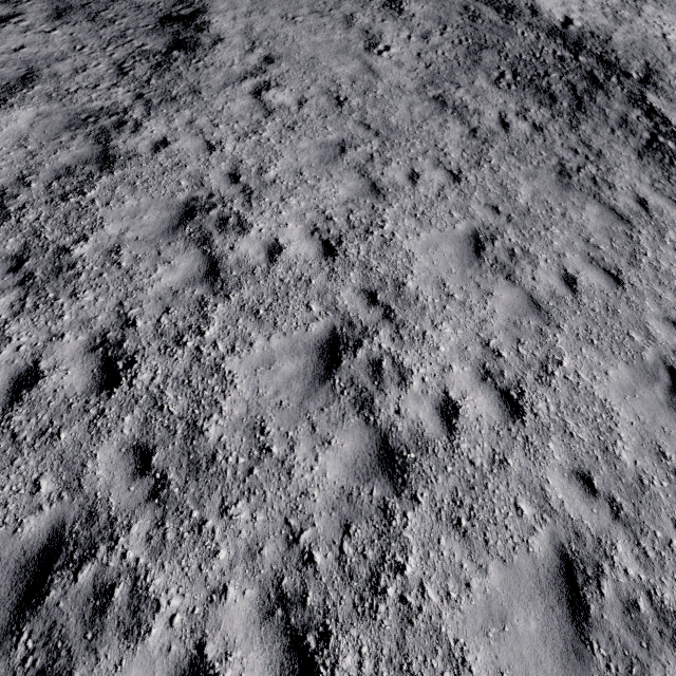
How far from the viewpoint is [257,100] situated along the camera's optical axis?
905 centimetres

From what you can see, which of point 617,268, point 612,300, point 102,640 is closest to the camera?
point 102,640

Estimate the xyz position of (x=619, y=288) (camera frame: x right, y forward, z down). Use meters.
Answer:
(5.61, 6.74, -0.98)

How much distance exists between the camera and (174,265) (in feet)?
19.1

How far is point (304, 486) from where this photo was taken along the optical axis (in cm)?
420

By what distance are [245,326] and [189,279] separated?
138 centimetres

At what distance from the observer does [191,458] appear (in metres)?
4.23

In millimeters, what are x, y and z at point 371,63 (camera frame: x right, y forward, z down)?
(1061, 10773, -8737)

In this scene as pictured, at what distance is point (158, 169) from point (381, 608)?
852 centimetres

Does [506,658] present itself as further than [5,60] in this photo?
No

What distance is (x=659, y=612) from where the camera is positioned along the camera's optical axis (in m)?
3.91

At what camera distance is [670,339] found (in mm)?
6184

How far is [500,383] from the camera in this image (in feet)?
17.4

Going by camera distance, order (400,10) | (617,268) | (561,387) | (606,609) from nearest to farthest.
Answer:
(606,609) < (561,387) < (617,268) < (400,10)

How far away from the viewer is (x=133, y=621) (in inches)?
133

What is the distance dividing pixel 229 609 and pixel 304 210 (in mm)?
6467

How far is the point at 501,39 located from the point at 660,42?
7.32 meters

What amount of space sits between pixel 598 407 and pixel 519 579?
2926mm

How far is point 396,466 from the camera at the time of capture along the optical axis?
445cm

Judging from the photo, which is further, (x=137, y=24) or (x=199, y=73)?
(x=137, y=24)

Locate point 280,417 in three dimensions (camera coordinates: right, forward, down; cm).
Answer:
(-79, 462, 109)

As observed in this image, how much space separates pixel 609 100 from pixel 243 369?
14.5m
